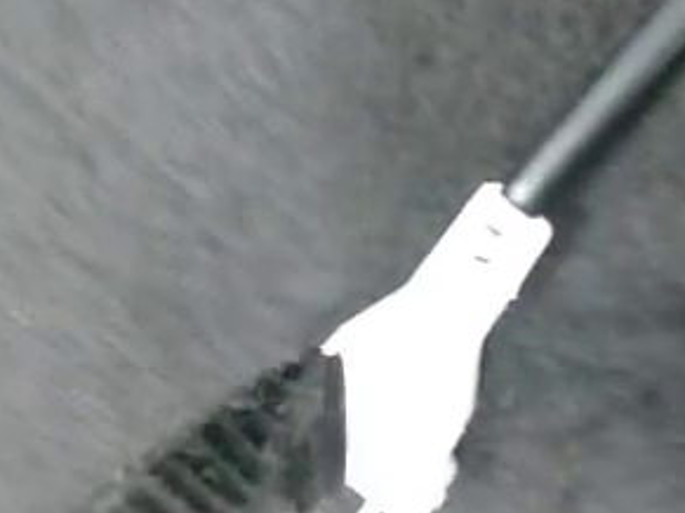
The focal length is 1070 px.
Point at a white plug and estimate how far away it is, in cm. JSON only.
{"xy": [413, 349], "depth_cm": 12.8}
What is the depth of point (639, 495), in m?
0.129
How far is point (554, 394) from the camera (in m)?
0.129
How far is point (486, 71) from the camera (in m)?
0.120
